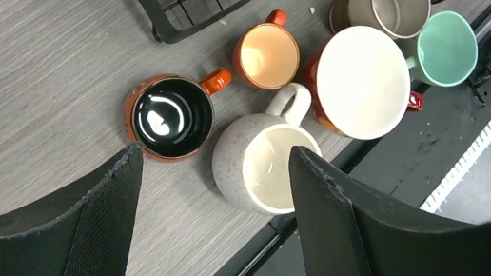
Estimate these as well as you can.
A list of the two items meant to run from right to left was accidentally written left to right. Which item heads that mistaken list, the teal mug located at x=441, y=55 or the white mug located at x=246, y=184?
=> the white mug
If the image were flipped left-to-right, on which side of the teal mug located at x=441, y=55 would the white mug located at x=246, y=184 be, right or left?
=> right
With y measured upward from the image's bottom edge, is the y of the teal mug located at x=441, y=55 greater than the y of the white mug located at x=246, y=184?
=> yes
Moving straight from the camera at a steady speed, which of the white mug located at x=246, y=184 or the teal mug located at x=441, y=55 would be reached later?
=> the teal mug
